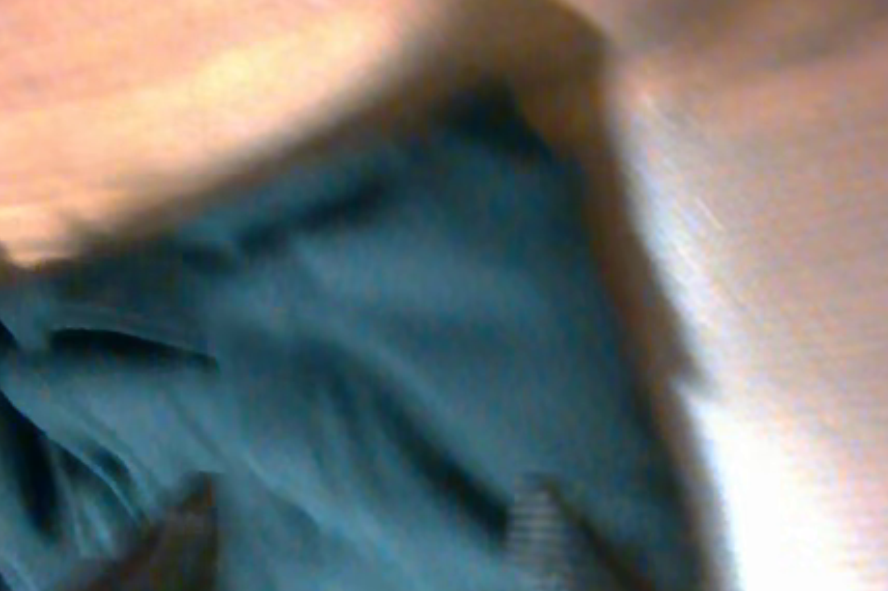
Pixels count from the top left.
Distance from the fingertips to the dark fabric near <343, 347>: 6.8 cm.
